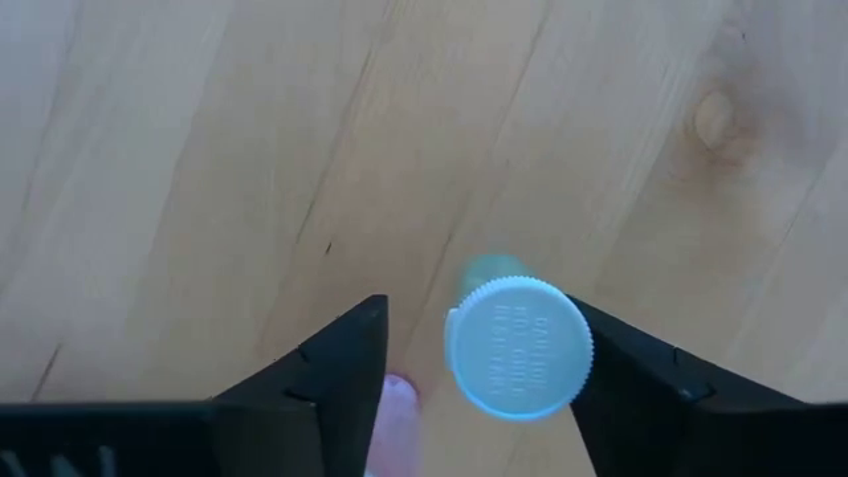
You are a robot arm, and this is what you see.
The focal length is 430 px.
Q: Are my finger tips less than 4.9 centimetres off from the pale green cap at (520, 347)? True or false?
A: True
